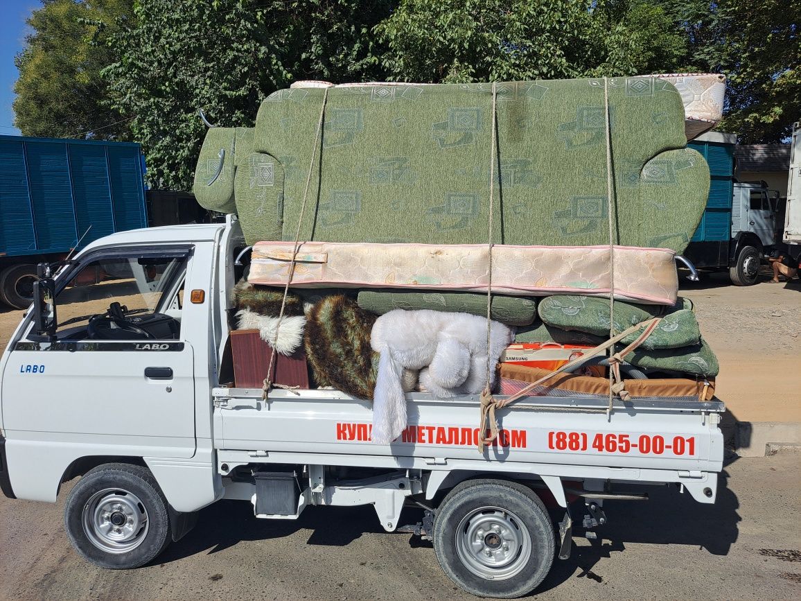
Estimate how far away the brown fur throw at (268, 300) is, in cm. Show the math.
Endpoints: (233, 293), (303, 308)
Actual size ≈ 41.2 cm
Size in pixels = √((303 - 233)² + (308 - 293)²) = 72 px
Focal length ≈ 640 px
Depth = focal length · actual size / size in pixels = 640 · 41.2 / 72 = 366.2 cm
